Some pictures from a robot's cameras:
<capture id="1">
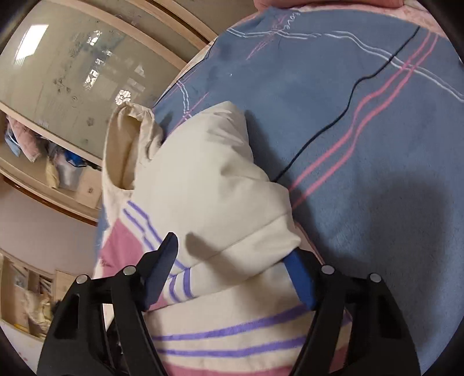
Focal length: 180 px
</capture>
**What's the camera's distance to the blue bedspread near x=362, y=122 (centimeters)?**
12.0

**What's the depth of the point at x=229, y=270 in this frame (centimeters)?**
11.4

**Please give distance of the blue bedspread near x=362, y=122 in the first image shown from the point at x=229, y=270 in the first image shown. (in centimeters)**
16.7

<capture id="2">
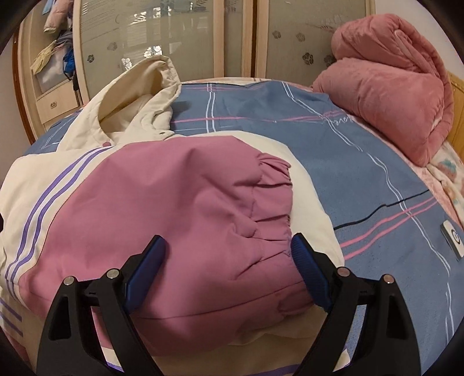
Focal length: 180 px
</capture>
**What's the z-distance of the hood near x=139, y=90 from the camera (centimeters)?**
33.9

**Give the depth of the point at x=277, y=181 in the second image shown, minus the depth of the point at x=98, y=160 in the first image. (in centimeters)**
-79.2

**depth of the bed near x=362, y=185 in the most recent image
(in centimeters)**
22.0

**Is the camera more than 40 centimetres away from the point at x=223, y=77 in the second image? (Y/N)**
Y

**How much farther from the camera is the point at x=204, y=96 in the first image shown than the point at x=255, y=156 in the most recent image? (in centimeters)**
27.1

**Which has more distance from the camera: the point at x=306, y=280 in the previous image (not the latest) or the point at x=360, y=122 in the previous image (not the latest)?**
point at x=360, y=122 in the previous image (not the latest)

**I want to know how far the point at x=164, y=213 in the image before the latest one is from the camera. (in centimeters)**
15.6

